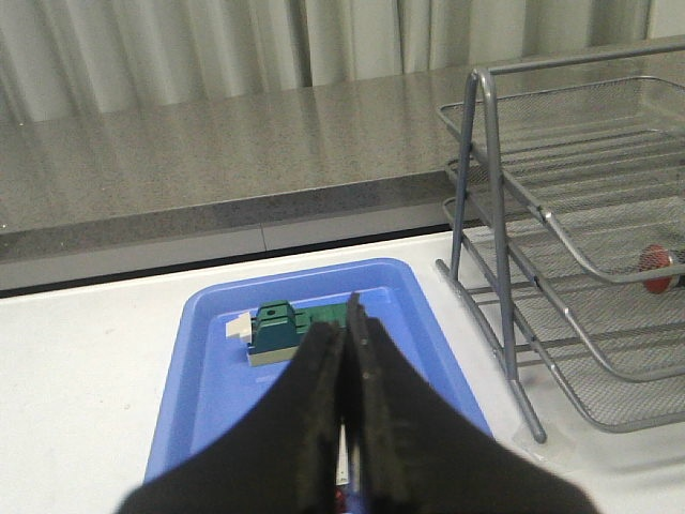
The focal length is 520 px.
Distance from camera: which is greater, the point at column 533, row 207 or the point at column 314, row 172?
the point at column 314, row 172
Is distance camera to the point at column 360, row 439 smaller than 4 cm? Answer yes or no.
no
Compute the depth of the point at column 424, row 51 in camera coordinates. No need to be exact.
117 cm
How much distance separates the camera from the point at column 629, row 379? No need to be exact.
33 cm
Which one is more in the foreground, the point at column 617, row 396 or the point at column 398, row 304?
the point at column 617, row 396
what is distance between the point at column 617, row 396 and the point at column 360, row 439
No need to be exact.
43 cm
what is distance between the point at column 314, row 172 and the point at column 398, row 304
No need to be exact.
24 cm
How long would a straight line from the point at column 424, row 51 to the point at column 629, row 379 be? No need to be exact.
97 cm
